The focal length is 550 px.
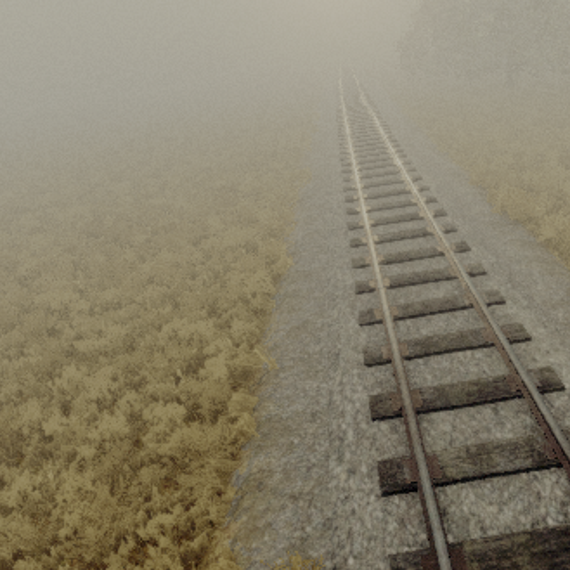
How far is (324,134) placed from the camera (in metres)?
28.3

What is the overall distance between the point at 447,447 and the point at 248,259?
7.81m

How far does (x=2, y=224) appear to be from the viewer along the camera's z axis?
70.9 feet

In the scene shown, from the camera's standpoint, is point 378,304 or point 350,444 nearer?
point 350,444

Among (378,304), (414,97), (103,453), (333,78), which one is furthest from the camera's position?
(333,78)

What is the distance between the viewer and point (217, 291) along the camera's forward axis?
485 inches

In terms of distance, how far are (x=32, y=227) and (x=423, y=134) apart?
54.3 ft

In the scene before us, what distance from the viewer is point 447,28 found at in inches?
1333

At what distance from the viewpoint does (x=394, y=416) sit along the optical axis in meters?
6.97

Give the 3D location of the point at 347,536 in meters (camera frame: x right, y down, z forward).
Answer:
(0.66, 2.49, 5.69)

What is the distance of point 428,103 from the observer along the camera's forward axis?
33.8m

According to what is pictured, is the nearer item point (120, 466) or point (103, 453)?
point (120, 466)

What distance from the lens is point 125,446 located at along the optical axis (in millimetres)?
8038

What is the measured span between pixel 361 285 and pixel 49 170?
25.3 metres

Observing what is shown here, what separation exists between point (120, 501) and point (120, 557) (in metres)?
1.06

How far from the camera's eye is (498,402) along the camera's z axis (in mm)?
6781

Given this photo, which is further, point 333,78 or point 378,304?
point 333,78

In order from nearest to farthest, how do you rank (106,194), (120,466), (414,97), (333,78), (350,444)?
(350,444)
(120,466)
(106,194)
(414,97)
(333,78)

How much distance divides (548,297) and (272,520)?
594 cm

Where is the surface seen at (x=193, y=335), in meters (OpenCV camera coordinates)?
(-1.70, 0.94, 11.35)

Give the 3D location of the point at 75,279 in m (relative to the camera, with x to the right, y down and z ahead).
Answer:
(-5.31, -0.21, 15.59)

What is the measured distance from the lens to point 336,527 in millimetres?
5878

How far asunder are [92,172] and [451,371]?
25157mm
